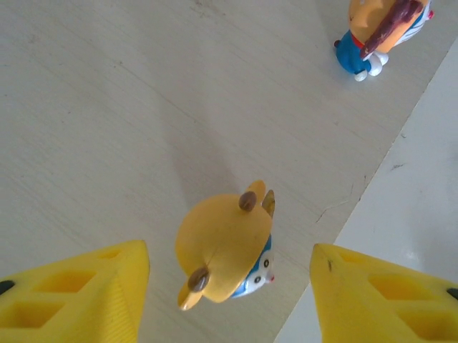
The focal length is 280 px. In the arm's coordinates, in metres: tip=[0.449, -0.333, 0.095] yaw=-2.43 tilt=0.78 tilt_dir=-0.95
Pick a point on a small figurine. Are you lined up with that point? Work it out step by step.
Small figurine: at (223, 244)
Going straight down, the gripper lands at: (230, 257)
Offset right in the image ≈ -0.005 m
Offset up in the image ≈ 0.004 m
Image right, in the arm's axes = (cos(yaw), sin(yaw)) = (cos(-2.43), sin(-2.43)) = (-0.757, -0.653)
Image up, in the arm's axes = (-sin(yaw), cos(yaw)) = (0.653, -0.757)
Move = offset right · image right + offset up · image up = -0.005 · (-0.757, -0.653) + 0.004 · (0.653, -0.757) = (0.006, 0.000) m
Target = tip + move = (0.449, -0.333) + (0.006, 0.000) = (0.455, -0.333) m
Distance to move = √(0.006² + 0.000²) = 0.006 m
Lined up (within 0.02 m)? 0.006 < 0.02, so yes
